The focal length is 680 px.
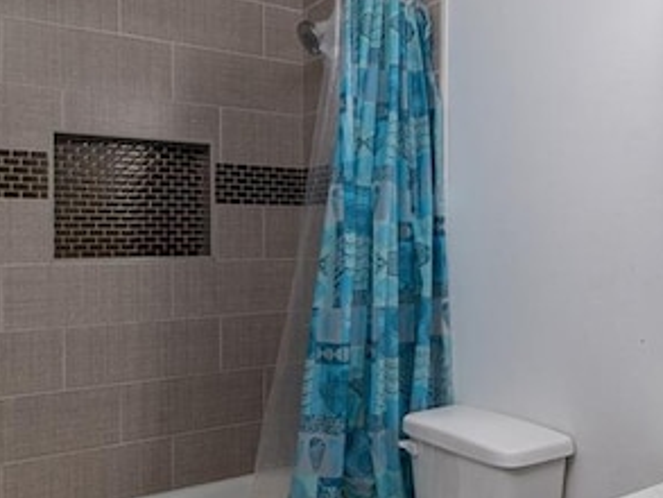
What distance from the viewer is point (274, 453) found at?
6.00 feet

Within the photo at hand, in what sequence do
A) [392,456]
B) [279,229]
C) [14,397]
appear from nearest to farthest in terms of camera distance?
[392,456], [14,397], [279,229]

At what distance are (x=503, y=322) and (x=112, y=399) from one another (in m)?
1.36

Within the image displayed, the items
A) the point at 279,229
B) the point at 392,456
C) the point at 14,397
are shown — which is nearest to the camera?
the point at 392,456

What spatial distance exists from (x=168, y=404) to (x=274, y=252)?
654 mm

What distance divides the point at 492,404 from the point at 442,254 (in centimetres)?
43

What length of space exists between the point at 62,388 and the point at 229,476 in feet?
2.17

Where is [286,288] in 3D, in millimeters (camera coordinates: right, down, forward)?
(-158, 153, 2648)

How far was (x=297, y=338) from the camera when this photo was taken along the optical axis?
5.98 feet

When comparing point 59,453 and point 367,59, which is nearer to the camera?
point 367,59

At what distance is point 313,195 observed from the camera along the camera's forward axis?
1865mm

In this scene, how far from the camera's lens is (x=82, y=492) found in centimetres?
233

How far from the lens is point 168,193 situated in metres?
2.48

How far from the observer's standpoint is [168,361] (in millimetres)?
2448

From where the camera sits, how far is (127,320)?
94.0 inches

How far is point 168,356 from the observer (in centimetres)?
245

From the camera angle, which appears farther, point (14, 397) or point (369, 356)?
point (14, 397)

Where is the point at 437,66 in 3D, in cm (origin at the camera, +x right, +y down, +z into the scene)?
(31, -52, 194)

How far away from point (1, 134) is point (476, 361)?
157 centimetres

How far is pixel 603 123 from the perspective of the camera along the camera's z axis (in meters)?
1.42

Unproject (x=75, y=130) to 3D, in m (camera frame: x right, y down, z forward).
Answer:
(-0.79, -0.37, 2.31)

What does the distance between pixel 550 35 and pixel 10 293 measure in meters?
1.74
